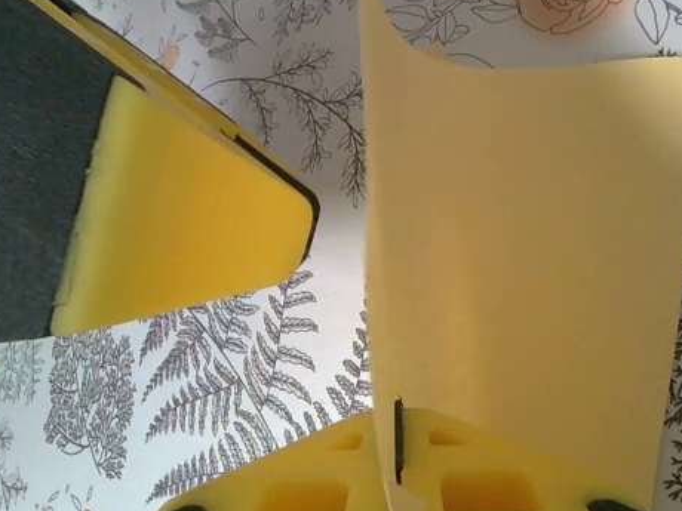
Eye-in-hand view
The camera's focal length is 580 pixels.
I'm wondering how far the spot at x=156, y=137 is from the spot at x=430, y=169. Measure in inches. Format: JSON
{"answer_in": 2.7}

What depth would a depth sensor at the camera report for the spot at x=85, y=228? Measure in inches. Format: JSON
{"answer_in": 3.1}

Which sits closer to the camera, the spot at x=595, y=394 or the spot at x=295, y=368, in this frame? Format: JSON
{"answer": "spot at x=595, y=394"}

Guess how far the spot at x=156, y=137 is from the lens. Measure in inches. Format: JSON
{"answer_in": 3.1}

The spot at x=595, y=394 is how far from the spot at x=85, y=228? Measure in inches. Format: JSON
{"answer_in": 3.5}

